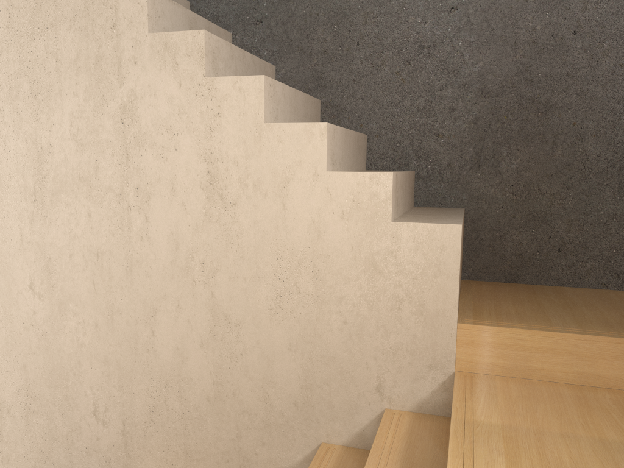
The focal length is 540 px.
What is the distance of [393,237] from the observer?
1.99 metres

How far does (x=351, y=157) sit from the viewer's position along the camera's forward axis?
2438 millimetres

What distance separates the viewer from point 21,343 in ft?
8.35

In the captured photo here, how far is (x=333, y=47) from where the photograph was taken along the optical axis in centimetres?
277

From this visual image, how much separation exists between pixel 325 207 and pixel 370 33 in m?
1.14

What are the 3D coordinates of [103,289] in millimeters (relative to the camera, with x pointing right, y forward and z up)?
(-915, 2377, -243)

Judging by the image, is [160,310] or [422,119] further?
[422,119]

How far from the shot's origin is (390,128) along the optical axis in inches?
108

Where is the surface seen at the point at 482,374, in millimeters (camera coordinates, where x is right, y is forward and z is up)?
(615, 1952, -507)

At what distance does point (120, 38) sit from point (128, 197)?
650 millimetres

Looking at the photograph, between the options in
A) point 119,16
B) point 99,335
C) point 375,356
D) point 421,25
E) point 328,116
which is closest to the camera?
point 375,356

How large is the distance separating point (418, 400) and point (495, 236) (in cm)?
100

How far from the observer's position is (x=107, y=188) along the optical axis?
2.31 meters

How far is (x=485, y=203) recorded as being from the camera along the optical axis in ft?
8.68

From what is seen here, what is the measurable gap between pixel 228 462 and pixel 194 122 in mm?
1433

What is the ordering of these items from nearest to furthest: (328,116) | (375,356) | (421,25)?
(375,356)
(421,25)
(328,116)

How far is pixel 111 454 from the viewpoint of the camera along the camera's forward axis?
8.10ft

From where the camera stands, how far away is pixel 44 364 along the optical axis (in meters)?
2.52

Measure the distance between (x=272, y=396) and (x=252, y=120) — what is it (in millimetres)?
1111

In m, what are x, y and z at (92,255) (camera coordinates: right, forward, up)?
(-0.96, 2.37, -0.09)

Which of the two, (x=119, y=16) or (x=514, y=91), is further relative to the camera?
(x=514, y=91)

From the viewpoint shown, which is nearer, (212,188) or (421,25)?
(212,188)

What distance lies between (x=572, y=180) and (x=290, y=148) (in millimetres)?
1380
